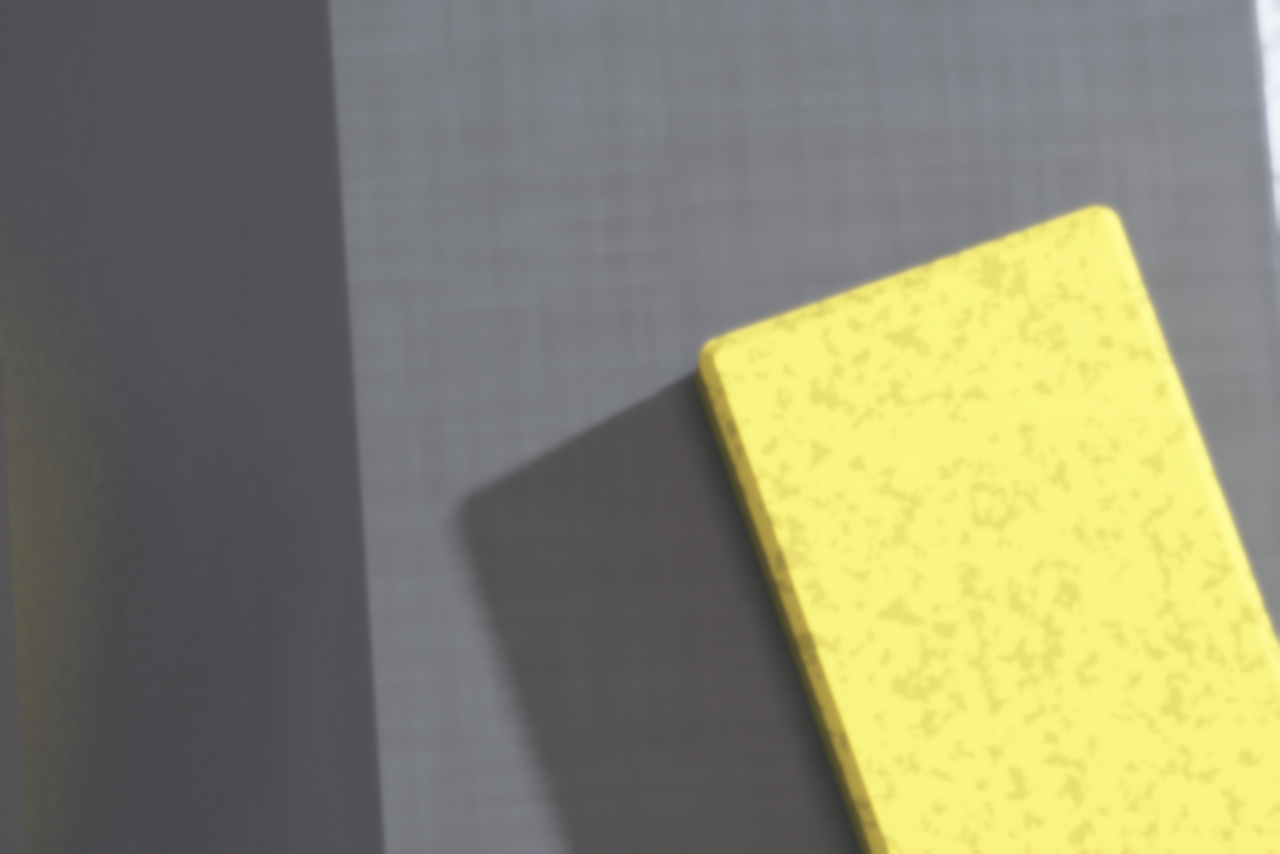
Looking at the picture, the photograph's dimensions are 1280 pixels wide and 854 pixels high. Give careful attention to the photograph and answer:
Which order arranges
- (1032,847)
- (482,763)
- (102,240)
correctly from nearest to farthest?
(102,240) → (1032,847) → (482,763)

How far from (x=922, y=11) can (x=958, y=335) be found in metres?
0.06

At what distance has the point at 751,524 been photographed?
28.0 centimetres

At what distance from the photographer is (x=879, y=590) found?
26.9 cm

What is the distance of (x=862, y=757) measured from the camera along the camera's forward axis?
0.877 feet

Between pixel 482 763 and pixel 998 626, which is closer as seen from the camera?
pixel 998 626

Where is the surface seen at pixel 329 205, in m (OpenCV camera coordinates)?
(-0.043, -0.031, 0.289)

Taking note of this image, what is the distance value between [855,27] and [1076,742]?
0.11m

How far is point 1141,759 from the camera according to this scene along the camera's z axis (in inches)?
10.52

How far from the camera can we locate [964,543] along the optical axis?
0.27 meters

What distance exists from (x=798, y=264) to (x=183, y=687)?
14.9 cm

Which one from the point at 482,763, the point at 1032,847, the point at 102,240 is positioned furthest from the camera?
the point at 482,763

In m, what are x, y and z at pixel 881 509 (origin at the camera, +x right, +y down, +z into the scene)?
(0.031, 0.011, 0.270)

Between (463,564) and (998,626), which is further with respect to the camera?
(463,564)

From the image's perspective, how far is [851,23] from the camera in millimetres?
306

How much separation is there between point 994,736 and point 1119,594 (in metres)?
0.02

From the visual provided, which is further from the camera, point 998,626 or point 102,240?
point 998,626

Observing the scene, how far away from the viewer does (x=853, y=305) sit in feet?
0.89

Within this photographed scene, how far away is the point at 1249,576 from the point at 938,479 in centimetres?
4.2

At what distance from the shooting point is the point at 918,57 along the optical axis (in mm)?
305

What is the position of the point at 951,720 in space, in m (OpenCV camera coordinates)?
(0.040, 0.037, 0.268)

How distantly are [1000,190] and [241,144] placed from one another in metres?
0.12

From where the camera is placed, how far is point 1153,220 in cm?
30.3
